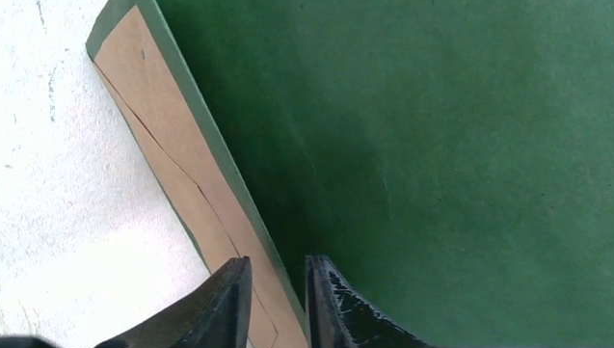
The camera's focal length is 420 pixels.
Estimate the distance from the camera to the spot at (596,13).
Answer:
9.8 centimetres
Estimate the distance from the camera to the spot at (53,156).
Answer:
19.4 centimetres
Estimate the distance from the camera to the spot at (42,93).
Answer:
18.9 centimetres
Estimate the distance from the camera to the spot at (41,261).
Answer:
19.6 centimetres
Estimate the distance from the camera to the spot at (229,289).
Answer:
10.5 centimetres
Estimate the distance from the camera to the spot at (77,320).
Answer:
20.7 centimetres
